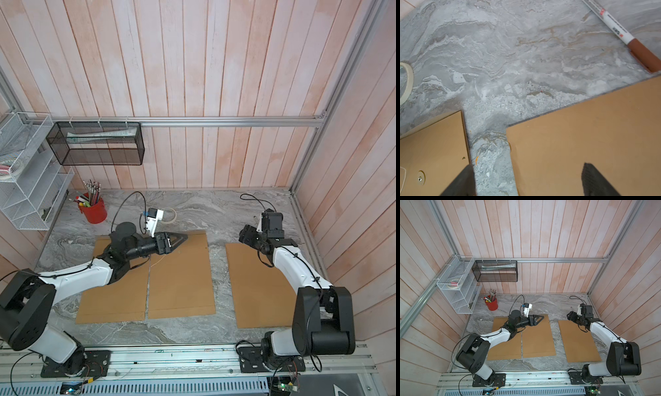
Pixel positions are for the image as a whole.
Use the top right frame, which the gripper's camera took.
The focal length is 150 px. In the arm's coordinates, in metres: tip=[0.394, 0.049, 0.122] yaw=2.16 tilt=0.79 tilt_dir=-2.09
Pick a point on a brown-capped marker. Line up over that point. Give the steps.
Brown-capped marker: pixel (614, 27)
Where the gripper would land: (567, 148)
Gap right in the image: about 0.065 m
Gap up in the image: about 0.135 m
Image right, in the arm's axes = (cos(yaw), sin(yaw)) = (cos(2.16), sin(2.16)) = (-0.556, 0.831)
Image up, in the arm's axes = (-sin(yaw), cos(yaw)) = (-0.831, -0.556)
Move = gap right * image right + gap up * image up = 0.065 * (-0.556, 0.831) + 0.135 * (-0.831, -0.556) = (-0.148, -0.021) m
Goal = tip + move = (0.394, 0.049) + (-0.148, -0.021) = (0.246, 0.028) m
Distance to move = sqrt((-0.148)^2 + (-0.021)^2) = 0.149 m
Already lined up (within 0.02 m)? 0.149 >= 0.02, so no
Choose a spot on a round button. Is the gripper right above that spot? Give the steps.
Round button: pixel (420, 179)
Where the gripper would land: (567, 148)
Gap right in the image: about -0.269 m
Gap up in the image: about -0.066 m
Image right, in the arm's axes = (cos(yaw), sin(yaw)) = (cos(2.16), sin(2.16)) = (-0.556, 0.831)
Image up, in the arm's axes = (-sin(yaw), cos(yaw)) = (-0.831, -0.556)
Move = gap right * image right + gap up * image up = -0.269 * (-0.556, 0.831) + (-0.066) * (-0.831, -0.556) = (0.204, -0.187) m
Goal = tip + move = (0.394, 0.049) + (0.204, -0.187) = (0.598, -0.138) m
Distance to move = sqrt(0.204^2 + (-0.187)^2) = 0.277 m
Lined up (within 0.02 m)? 0.277 >= 0.02, so no
